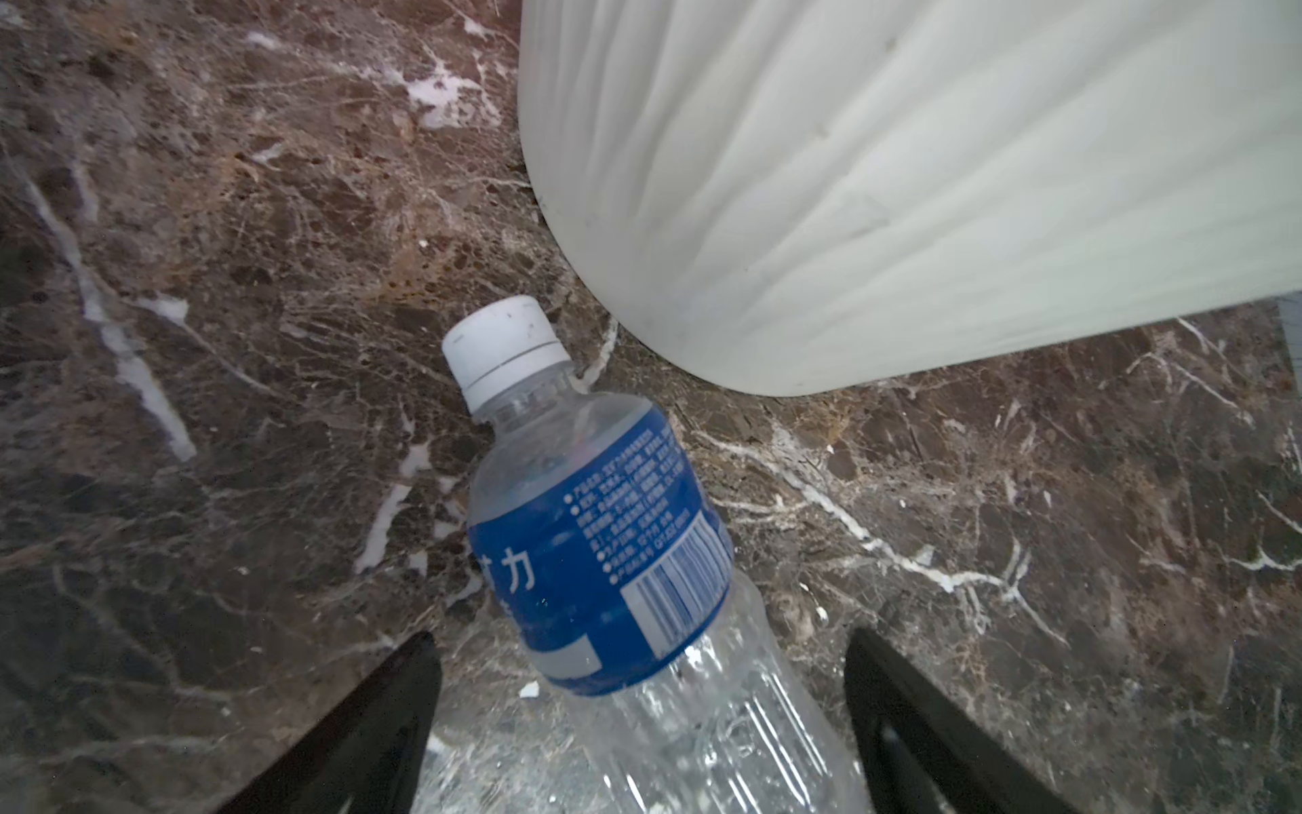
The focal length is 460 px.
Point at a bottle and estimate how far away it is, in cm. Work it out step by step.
Pixel: (599, 535)
Opposite edges: (523, 643), (726, 530)
Size in pixels = √((726 - 523)² + (643 - 530)²) = 232 px
True size ≈ 5.5 cm
Depth = focal length × true size / size in pixels = 460 × 5.5 / 232 = 10.9 cm
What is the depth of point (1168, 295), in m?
0.080
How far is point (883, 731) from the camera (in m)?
0.082
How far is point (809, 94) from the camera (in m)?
0.072
